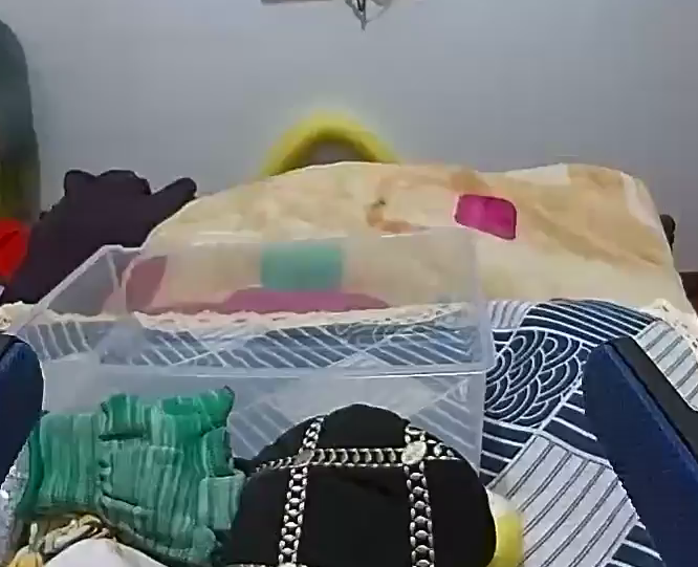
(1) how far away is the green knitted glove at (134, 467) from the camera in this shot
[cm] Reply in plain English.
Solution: The green knitted glove at (134, 467) is at a depth of 24.8 cm.
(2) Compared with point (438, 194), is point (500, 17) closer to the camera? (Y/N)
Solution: N.
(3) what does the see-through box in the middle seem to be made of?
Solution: clear plastic
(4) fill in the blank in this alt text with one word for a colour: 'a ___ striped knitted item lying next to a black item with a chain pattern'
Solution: green
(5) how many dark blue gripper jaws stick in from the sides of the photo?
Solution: there are two, one on each side.
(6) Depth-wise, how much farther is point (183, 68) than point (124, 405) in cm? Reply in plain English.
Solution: Measured from the camera, point (183, 68) sits behind point (124, 405) by 137.7 cm.
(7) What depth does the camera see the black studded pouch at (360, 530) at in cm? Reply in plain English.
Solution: The z-distance from the camera to the black studded pouch at (360, 530) is 21.6 cm.
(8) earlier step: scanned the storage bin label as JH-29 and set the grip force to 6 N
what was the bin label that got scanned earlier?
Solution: JH-29
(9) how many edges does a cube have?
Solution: a cube has 12 edges.
